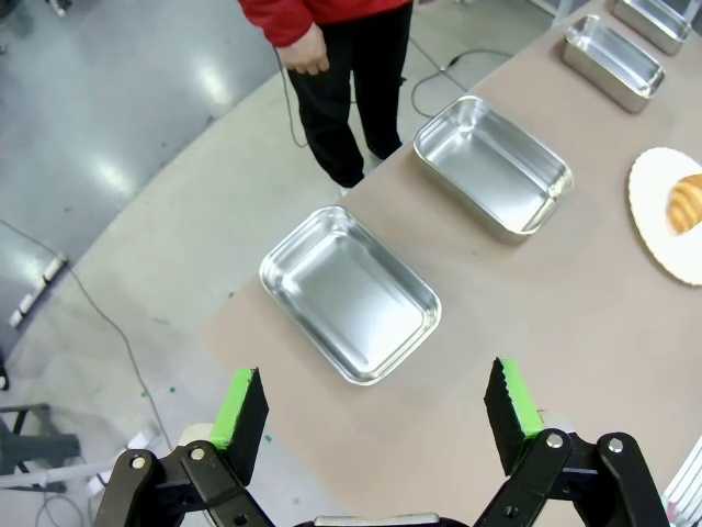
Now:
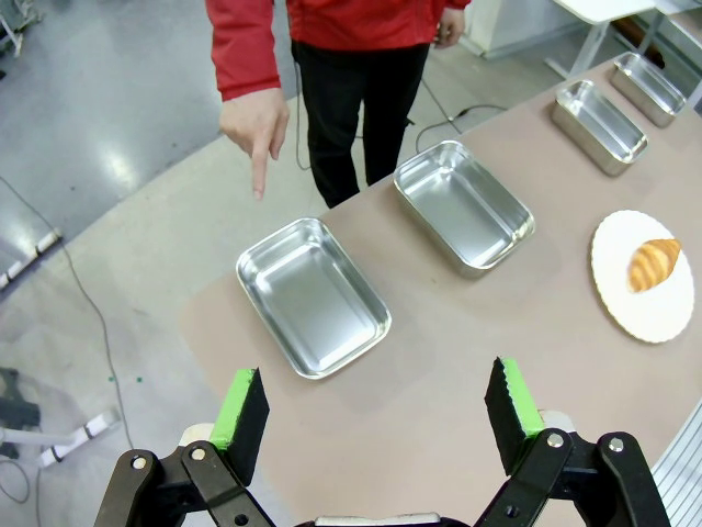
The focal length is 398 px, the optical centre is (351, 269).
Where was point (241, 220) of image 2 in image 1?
[247, 208]
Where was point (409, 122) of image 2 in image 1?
[403, 80]
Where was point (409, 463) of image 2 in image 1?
[479, 453]
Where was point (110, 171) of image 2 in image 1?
[103, 184]
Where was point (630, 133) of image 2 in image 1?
[644, 65]
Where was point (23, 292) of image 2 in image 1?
[39, 324]
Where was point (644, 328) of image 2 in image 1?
[691, 272]
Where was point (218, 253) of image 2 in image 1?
[229, 246]
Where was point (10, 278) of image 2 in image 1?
[23, 313]
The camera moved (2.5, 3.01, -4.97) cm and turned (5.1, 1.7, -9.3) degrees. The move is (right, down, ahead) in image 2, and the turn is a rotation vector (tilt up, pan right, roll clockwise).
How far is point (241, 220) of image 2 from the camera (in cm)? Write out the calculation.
In image 1: (247, 208)
Lens distortion: small
Corrected for the turn = (247, 208) rotated by (-5.1, -1.7, 9.3) degrees = (244, 227)
Shift in y = 227 - 220 = 7 px, too small to triangulate
Depth by eye ~ 161.1 cm
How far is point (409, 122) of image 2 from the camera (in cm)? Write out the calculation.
In image 1: (403, 80)
Lens distortion: too large to triangulate
Depth by eye ~ 176.9 cm
